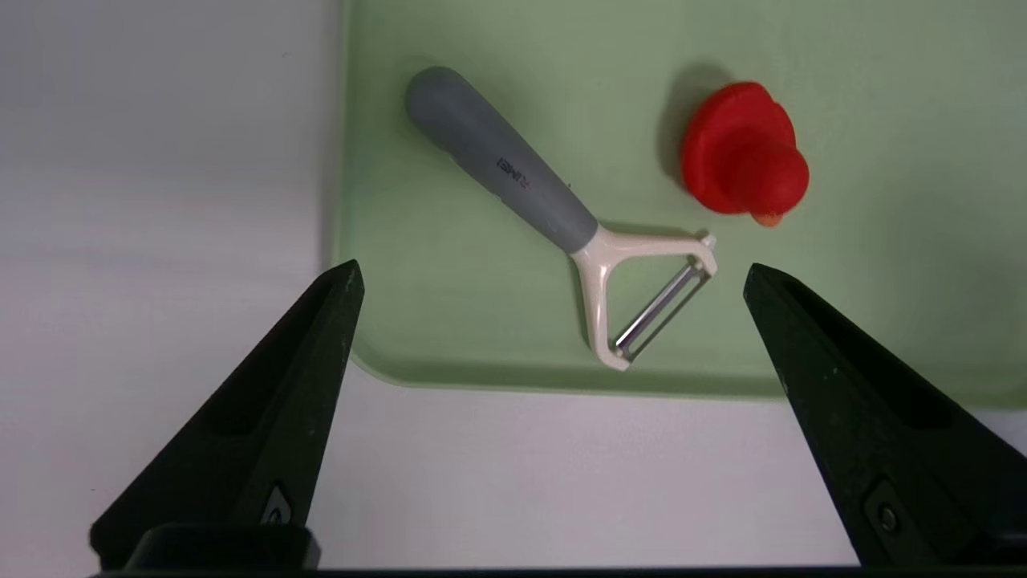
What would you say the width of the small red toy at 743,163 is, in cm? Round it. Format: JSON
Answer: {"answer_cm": 5}
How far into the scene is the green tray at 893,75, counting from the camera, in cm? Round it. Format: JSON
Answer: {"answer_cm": 22}
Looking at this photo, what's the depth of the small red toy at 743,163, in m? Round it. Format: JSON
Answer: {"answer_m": 0.19}
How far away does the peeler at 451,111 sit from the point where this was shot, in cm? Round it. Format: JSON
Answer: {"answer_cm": 17}
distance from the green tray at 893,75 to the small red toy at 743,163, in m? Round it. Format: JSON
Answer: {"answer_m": 0.09}
